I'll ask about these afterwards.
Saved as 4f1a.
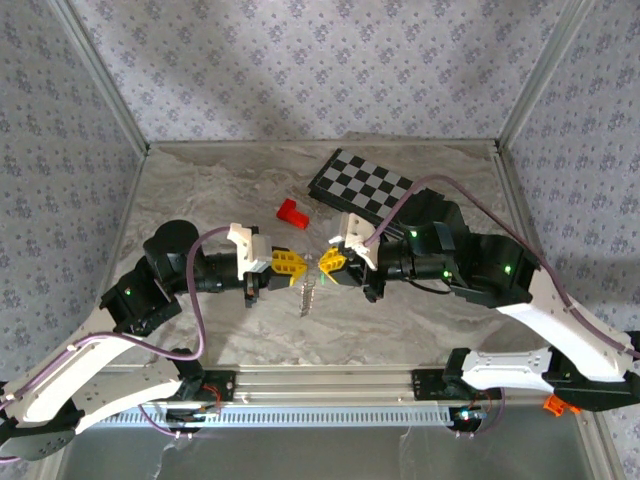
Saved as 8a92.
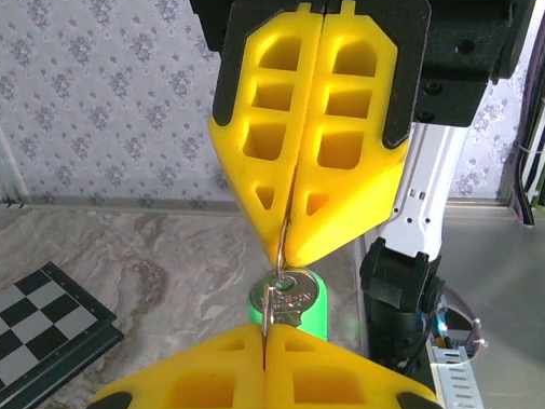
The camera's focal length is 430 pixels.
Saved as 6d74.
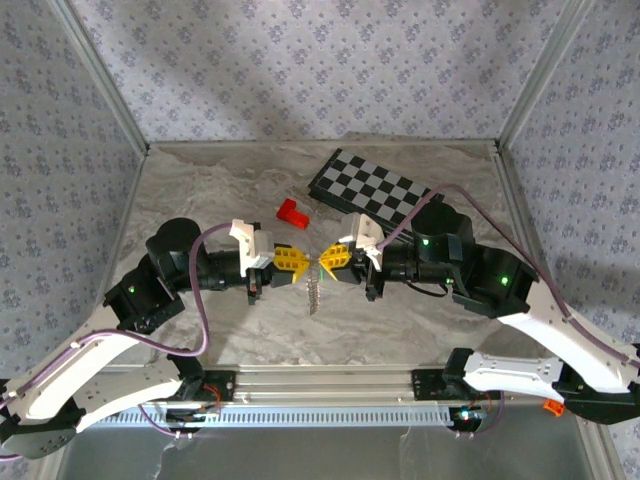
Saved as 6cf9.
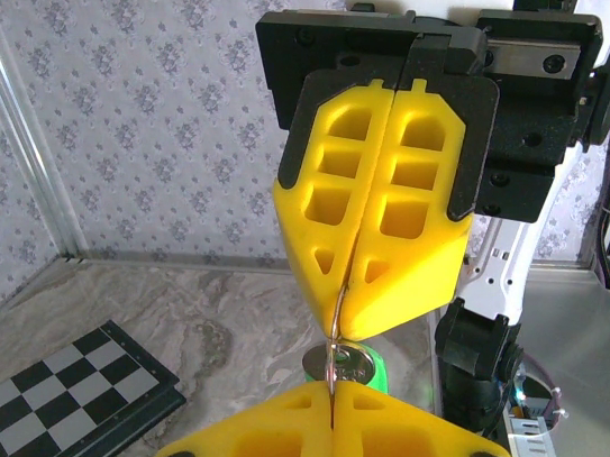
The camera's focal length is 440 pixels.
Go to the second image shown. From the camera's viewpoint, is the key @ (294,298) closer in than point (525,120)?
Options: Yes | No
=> Yes
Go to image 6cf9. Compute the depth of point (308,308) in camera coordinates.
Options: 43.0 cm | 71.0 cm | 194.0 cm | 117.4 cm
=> 71.0 cm
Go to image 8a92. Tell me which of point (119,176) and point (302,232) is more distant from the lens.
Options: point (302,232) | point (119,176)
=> point (119,176)
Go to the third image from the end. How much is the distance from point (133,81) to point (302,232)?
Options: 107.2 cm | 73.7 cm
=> 73.7 cm
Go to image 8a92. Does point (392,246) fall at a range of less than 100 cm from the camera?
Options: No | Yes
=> Yes
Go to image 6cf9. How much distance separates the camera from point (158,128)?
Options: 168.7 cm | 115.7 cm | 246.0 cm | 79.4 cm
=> 79.4 cm
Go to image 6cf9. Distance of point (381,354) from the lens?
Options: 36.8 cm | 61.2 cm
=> 61.2 cm
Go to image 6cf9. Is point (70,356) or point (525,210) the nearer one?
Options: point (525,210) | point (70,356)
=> point (525,210)
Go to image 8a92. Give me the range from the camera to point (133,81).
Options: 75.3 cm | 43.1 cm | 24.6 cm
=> 75.3 cm
